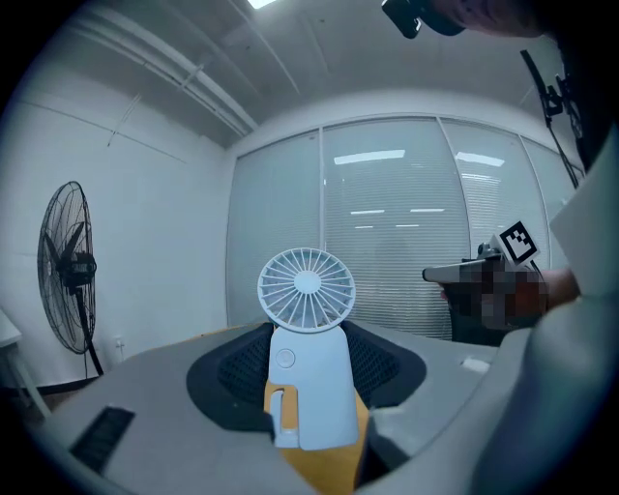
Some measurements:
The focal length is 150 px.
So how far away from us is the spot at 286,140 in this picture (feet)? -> 4.5 ft
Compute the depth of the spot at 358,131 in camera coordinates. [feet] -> 3.6 ft
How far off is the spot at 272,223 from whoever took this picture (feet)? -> 4.3 ft
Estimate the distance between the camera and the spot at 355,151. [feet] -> 3.6 ft
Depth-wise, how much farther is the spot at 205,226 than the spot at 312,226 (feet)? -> 0.9 ft
